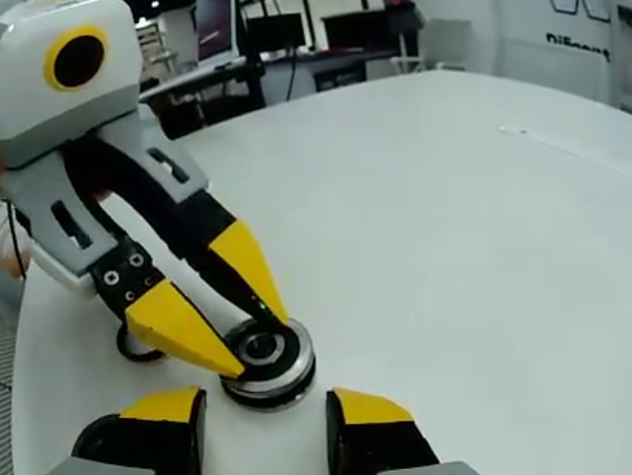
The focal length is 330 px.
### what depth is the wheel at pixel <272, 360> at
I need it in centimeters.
About 12.5 cm

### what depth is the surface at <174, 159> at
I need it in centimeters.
About 13.7 cm

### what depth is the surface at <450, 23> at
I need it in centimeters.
About 147.8 cm

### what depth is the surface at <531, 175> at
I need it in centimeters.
About 25.9 cm

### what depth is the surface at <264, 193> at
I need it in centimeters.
About 29.2 cm

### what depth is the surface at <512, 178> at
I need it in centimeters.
About 25.9 cm

